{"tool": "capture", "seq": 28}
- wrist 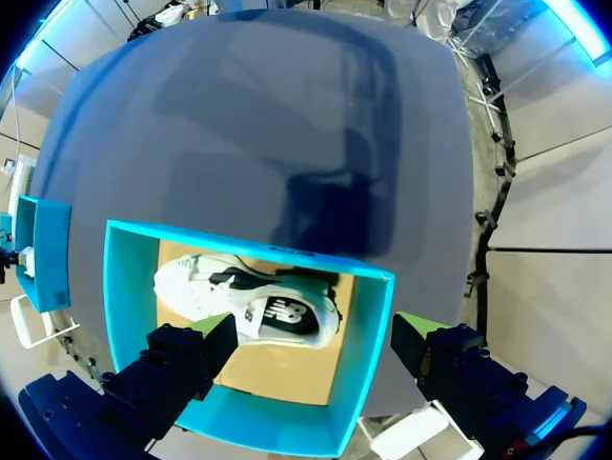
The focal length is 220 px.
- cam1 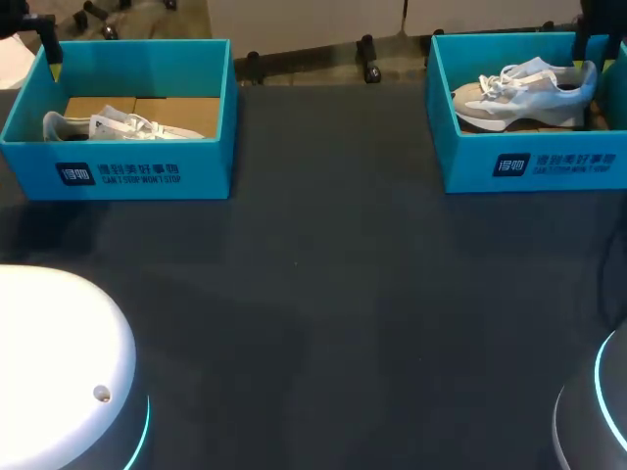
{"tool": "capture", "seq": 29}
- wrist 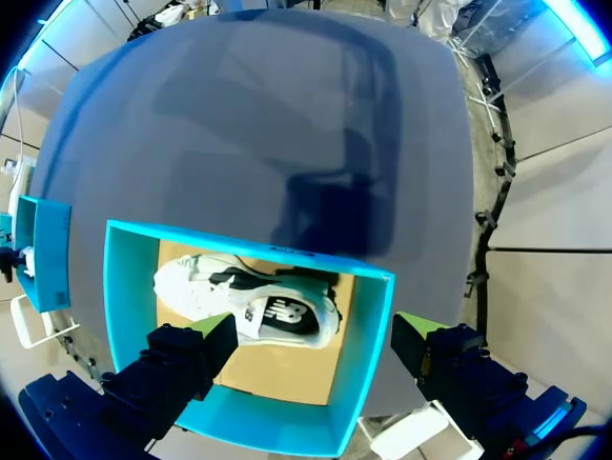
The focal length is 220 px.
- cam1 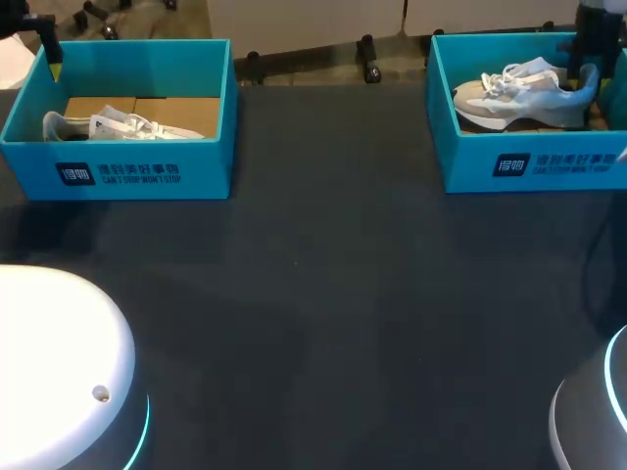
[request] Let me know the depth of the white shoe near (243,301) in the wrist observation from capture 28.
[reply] 9.7 in
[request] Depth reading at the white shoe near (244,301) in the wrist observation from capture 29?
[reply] 9.7 in
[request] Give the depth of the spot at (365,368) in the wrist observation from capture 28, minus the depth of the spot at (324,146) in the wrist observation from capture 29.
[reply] -5.8 in
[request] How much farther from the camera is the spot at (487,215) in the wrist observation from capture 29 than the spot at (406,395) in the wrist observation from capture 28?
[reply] 27.0 in
